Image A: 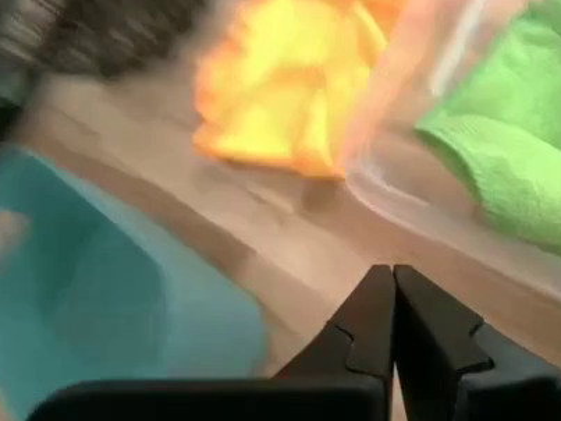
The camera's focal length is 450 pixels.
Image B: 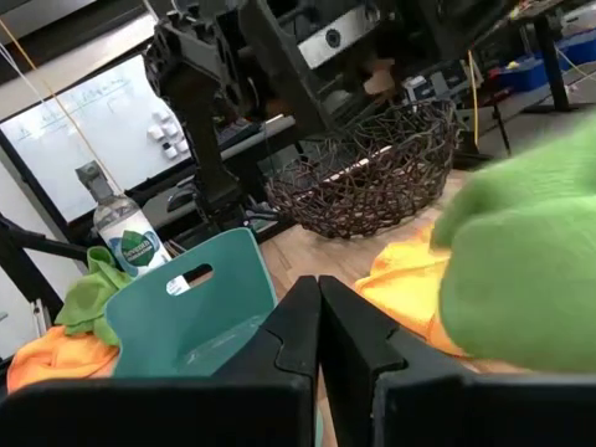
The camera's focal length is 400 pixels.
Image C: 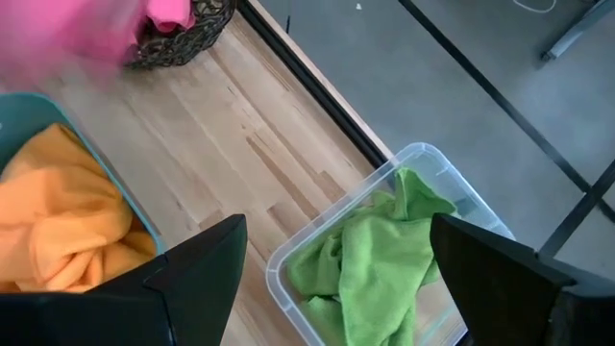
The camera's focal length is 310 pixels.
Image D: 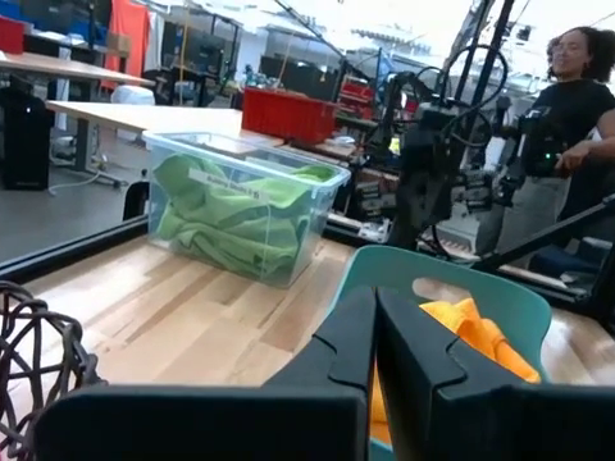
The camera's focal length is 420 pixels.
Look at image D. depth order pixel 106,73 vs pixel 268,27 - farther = Pixel 268,27.
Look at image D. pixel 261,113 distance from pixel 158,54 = 371.8 centimetres.
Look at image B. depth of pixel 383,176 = 53.8 centimetres.
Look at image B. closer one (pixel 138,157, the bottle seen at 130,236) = The bottle seen at 130,236.
